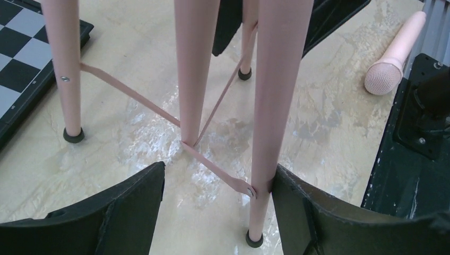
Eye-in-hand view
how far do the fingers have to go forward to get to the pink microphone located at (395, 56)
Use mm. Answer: 245 millimeters
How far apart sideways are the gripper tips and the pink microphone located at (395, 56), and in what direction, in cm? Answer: Right: 27.5 centimeters
